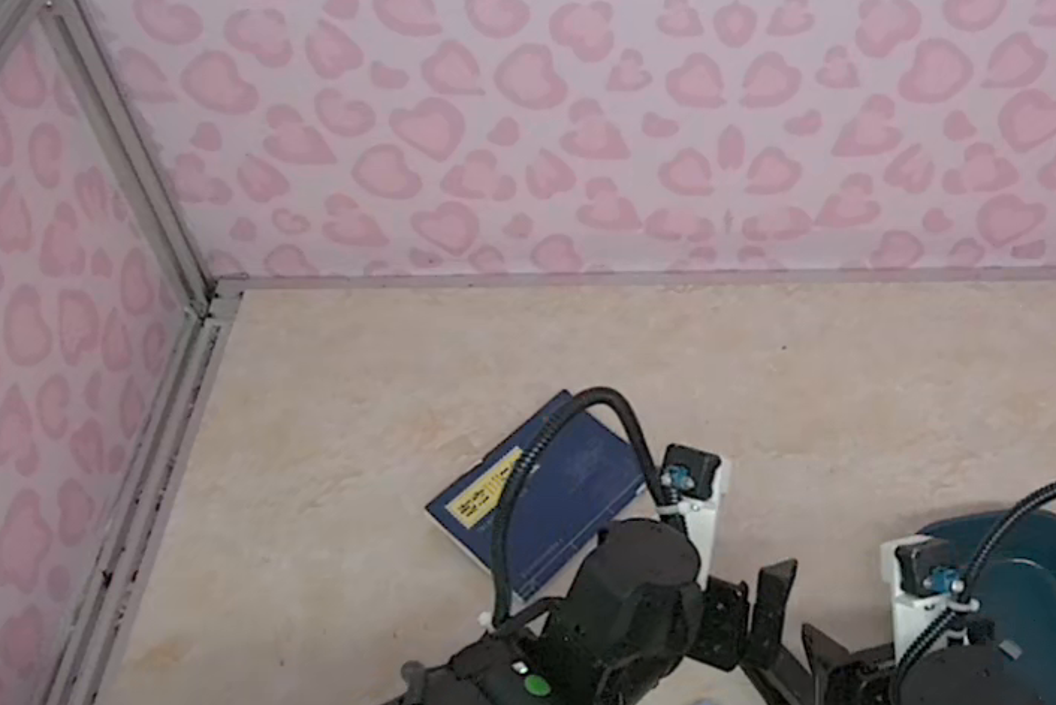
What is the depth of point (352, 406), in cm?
113.0
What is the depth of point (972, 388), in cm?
114.7
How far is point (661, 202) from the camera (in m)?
1.192
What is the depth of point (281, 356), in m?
1.187
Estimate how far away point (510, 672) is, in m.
0.623
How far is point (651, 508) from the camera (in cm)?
104.8
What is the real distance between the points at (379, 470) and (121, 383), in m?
0.300
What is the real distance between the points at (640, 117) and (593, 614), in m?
0.630
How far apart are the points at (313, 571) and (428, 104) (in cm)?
46.0
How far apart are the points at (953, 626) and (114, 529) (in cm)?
83.2
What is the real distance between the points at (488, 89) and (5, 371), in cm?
49.3
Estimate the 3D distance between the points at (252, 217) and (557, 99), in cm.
37.0
